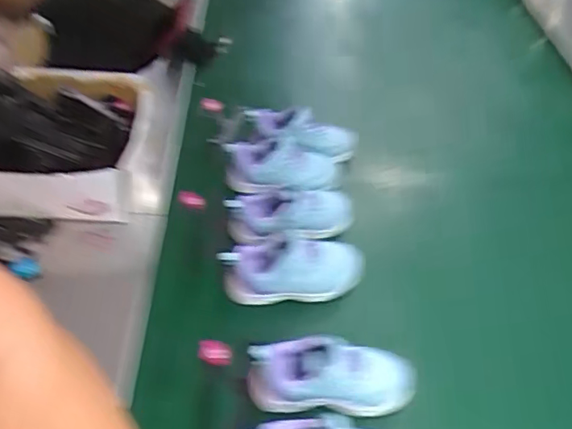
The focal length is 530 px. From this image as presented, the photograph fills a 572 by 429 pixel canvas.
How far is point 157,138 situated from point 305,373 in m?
0.414

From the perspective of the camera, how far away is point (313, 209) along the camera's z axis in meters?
0.681

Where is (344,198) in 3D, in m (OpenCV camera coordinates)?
(0.079, -0.021, 0.720)

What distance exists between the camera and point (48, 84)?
28.24 inches

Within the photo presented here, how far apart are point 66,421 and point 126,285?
16.72 inches

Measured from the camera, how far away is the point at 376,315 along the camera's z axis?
75.9 cm

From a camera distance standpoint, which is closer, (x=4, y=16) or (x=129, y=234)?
(x=129, y=234)

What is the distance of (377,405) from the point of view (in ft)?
1.762

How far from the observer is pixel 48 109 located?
0.700 meters

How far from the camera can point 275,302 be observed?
0.631 metres

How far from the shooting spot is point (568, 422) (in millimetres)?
707

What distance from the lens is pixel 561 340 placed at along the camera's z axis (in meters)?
0.732

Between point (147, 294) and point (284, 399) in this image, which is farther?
point (147, 294)

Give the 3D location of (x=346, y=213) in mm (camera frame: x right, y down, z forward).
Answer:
(79, -2, 699)

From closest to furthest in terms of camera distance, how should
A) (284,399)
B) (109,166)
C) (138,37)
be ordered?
(284,399) < (109,166) < (138,37)

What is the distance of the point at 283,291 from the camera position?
619mm

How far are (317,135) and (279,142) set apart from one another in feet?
0.187

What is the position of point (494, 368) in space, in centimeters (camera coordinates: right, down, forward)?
(29.2, 21.5, 74.5)

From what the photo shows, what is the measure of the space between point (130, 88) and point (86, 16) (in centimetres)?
48.9

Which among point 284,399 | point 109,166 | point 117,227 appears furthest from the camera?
point 117,227

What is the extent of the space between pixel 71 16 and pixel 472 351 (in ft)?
3.385

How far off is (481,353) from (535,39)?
4.661 ft

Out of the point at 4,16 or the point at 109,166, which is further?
the point at 4,16
